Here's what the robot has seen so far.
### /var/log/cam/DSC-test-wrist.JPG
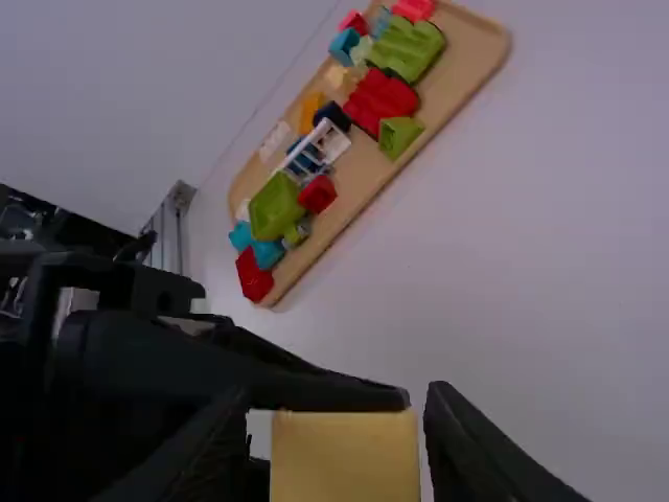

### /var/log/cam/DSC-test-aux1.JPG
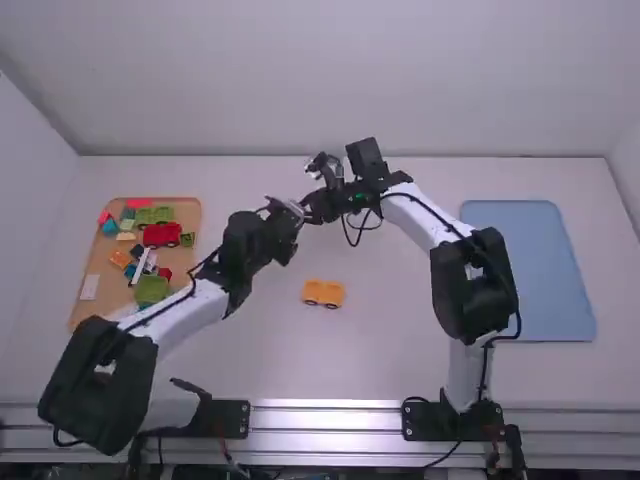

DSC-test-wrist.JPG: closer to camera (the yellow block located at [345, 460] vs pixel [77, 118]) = yellow block located at [345, 460]
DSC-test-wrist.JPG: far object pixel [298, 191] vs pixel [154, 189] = pixel [154, 189]
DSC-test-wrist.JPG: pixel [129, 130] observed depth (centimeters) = 67.8
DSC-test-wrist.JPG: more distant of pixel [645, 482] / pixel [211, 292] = pixel [211, 292]
